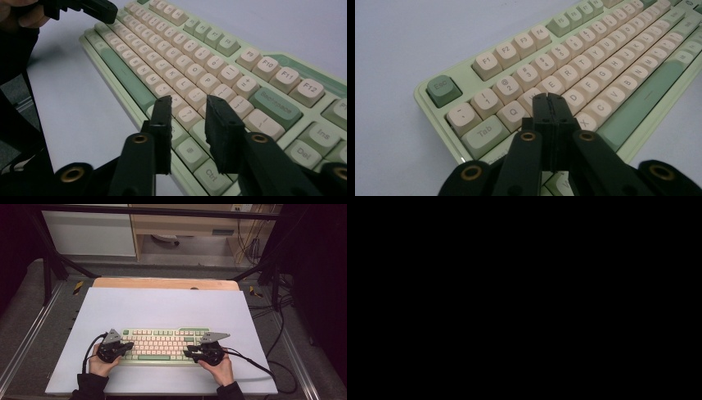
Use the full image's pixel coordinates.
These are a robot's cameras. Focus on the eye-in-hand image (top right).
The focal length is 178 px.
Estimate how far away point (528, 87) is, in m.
0.137
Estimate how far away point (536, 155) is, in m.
0.061
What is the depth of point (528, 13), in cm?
23.9
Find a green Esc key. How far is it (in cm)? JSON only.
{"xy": [442, 87], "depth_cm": 12.3}
